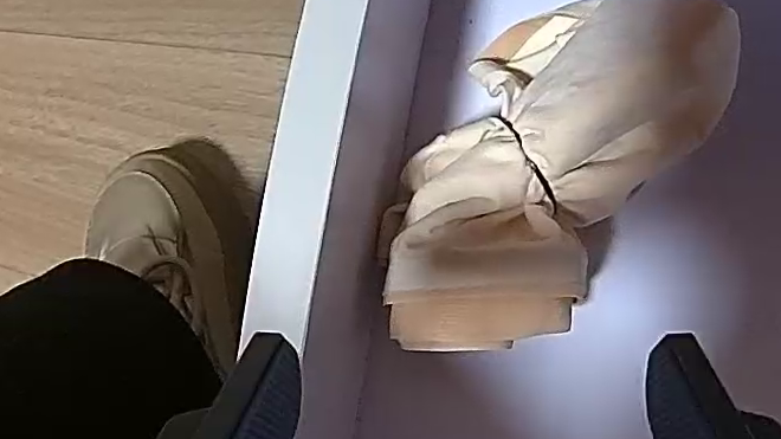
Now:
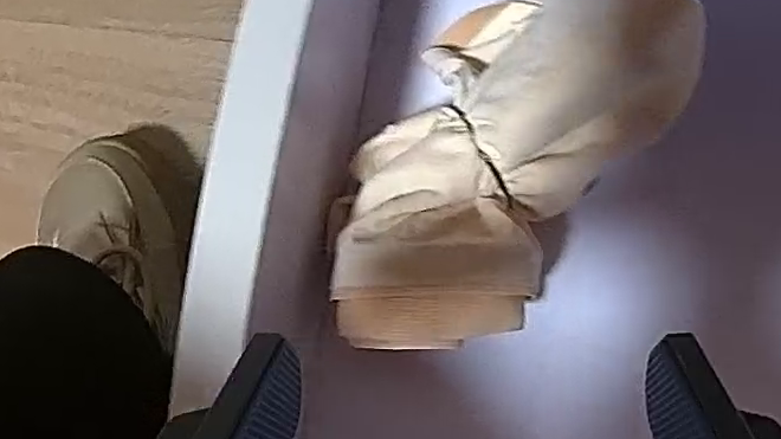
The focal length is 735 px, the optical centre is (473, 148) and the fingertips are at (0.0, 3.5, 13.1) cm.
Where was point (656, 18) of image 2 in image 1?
[694, 29]
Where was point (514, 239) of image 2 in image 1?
[561, 244]
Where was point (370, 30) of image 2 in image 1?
[419, 44]
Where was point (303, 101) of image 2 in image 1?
[357, 113]
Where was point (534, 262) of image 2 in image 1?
[580, 265]
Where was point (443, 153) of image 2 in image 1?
[492, 161]
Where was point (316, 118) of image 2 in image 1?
[369, 130]
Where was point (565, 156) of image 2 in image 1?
[609, 164]
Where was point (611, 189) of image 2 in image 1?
[653, 195]
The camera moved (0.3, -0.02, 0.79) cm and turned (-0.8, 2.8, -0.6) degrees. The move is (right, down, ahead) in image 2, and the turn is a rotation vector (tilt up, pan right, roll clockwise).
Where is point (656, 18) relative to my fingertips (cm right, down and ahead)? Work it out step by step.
Match in image 1: (694, 29)
Lens distortion: small
Without the rotation = (694, 29) rotated by (0.8, -2.8, 0.6) degrees = (657, 22)
Parallax in y = 22 - 18 = 4 px, too small to triangulate
Depth ≈ 18.4 cm
Right of the camera ≈ 4.7 cm
Down from the camera ≈ -3.4 cm
Offset = (right, down, depth) - fingertips = (4.7, -3.4, 18.4) - (0.0, 3.5, 13.1) = (4.7, -6.9, 5.3) cm
Between the fingers? no
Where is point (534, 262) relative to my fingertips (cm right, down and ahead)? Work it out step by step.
Match in image 1: (580, 265)
Lens distortion: small
Without the rotation = (580, 265) rotated by (0.8, -2.8, 0.6) degrees = (542, 255)
Parallax in x = 542 - 534 = 8 px, too small to triangulate
Depth ≈ 19.4 cm
Right of the camera = (x - centre x) × depth / focal length = (534 - 473) × 19.4 / 735 = 1.6 cm
Down from the camera = (y - centre y) × depth / focal length = (262 - 148) × 19.4 / 735 = 3.0 cm
Offset = (right, down, depth) - fingertips = (1.6, 3.0, 19.4) - (0.0, 3.5, 13.1) = (1.6, -0.5, 6.3) cm
Between the fingers? no
